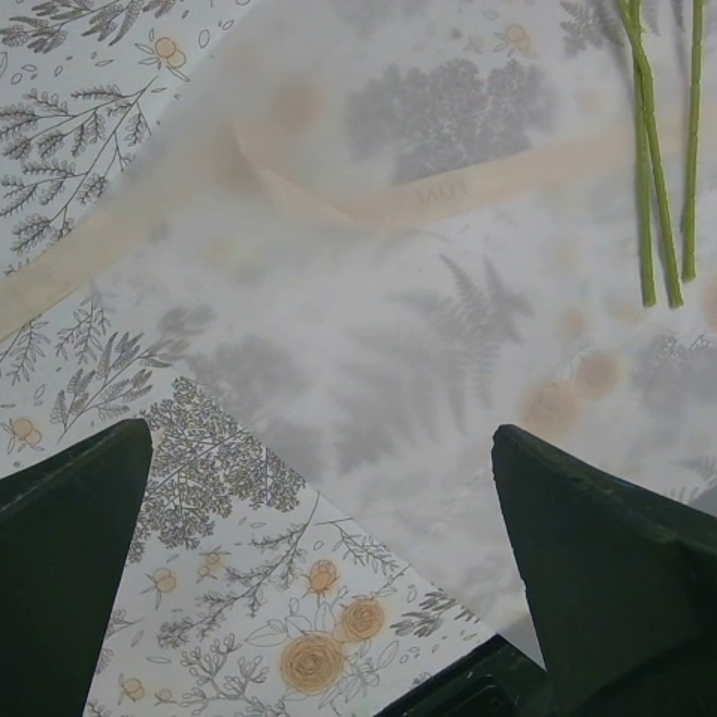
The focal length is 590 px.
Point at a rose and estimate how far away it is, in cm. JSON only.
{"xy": [311, 660], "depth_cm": 36.2}
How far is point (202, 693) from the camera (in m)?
0.353
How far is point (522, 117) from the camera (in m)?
0.348
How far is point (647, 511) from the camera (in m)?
0.088
